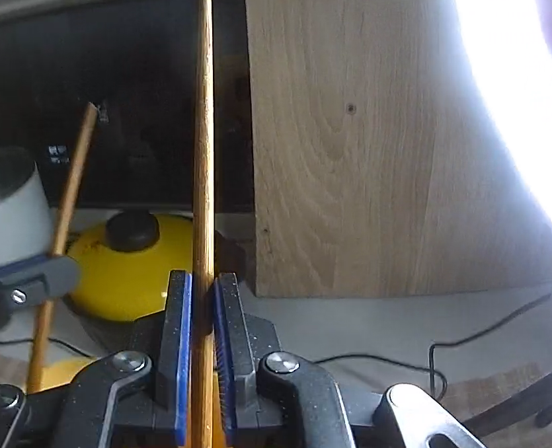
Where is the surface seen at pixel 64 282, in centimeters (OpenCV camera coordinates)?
(-9.8, 3.0, 17.1)

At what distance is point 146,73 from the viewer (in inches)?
17.34

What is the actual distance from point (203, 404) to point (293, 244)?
30.7 cm

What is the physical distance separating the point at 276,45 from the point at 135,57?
200mm

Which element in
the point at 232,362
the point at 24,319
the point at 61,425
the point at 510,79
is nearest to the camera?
the point at 61,425

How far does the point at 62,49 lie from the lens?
416 mm

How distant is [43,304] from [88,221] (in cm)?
39.8

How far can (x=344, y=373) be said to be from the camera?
0.363 meters

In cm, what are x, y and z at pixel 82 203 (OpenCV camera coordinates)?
(-28.2, -2.6, 55.0)

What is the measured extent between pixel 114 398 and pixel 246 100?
1.414 ft

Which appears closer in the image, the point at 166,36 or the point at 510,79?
the point at 510,79

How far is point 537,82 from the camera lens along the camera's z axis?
331mm

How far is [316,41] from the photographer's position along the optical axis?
0.324 meters

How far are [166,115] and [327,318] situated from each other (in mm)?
304

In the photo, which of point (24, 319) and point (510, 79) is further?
point (24, 319)

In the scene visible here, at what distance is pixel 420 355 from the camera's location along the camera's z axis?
378 mm

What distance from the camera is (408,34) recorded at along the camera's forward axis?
0.318m

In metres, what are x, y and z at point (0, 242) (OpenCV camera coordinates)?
(-0.278, 0.027, 0.347)

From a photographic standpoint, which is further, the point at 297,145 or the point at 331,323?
the point at 331,323

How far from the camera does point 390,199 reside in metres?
0.392

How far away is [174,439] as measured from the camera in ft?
0.224

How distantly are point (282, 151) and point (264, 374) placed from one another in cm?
30.6

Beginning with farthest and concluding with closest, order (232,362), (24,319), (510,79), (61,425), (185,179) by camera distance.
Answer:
(185,179) → (24,319) → (510,79) → (232,362) → (61,425)
